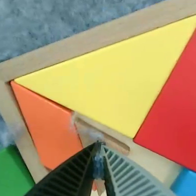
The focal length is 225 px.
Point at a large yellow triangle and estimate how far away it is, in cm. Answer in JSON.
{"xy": [110, 86], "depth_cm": 10.9}
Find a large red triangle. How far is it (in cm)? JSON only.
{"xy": [190, 121], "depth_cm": 11.2}
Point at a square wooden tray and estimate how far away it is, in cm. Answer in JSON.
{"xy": [100, 33], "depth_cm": 10.4}
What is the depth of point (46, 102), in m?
0.113
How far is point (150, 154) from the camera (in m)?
0.127
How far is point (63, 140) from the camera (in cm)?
11.9
